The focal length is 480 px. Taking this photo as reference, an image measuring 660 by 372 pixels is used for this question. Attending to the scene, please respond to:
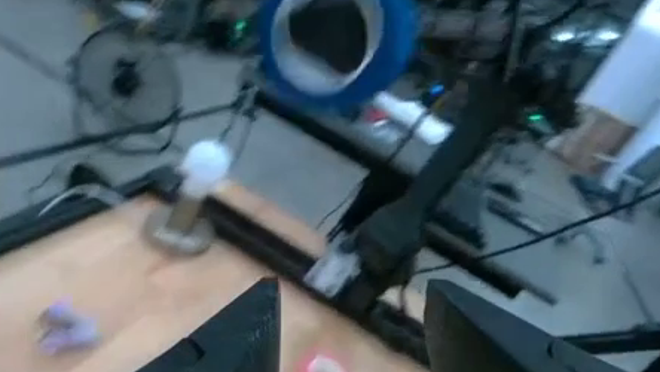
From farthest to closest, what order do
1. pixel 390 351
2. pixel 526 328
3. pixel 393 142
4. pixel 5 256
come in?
pixel 393 142
pixel 390 351
pixel 5 256
pixel 526 328

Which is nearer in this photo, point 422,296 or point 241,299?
point 241,299

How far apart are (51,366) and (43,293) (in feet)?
0.310

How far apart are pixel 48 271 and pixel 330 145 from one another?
1.973 ft

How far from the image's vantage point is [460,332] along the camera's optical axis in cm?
8.6

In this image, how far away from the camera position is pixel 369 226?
668 millimetres

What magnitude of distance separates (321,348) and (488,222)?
615mm

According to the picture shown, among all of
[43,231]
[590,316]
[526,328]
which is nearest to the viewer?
[526,328]

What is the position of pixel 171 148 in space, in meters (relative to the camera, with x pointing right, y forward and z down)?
(-0.942, 2.824, -0.223)

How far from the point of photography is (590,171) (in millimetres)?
4572

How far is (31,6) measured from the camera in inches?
148.30

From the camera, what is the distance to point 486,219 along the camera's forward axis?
1.094 metres

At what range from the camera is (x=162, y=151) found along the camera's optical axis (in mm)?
2758

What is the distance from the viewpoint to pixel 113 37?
2444 mm

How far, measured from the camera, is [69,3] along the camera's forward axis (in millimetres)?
4225

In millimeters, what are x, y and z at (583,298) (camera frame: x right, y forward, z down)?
(1708, 3294, 763)

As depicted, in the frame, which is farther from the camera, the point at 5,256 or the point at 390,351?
the point at 390,351

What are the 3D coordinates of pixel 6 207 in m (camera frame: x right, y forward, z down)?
(-1.249, 1.782, 0.083)

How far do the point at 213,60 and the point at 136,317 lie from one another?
4.474 m

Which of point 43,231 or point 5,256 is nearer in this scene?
point 5,256

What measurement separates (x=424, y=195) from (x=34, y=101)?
266.6cm

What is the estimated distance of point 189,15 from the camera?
4531 millimetres

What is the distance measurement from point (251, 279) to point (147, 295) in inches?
6.15
